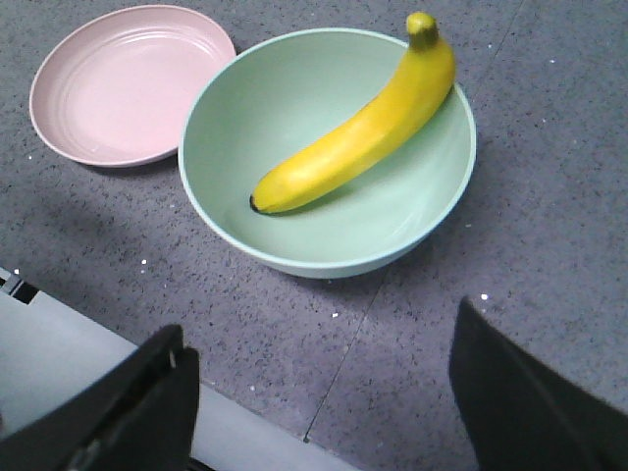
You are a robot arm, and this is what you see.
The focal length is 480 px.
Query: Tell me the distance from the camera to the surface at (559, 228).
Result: 0.382 meters
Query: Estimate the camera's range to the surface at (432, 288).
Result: 0.367 meters
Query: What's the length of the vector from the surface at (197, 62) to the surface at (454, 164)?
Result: 0.289 meters
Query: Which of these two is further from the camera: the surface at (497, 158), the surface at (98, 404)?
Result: The surface at (497, 158)
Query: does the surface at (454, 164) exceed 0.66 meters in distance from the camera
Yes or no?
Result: No
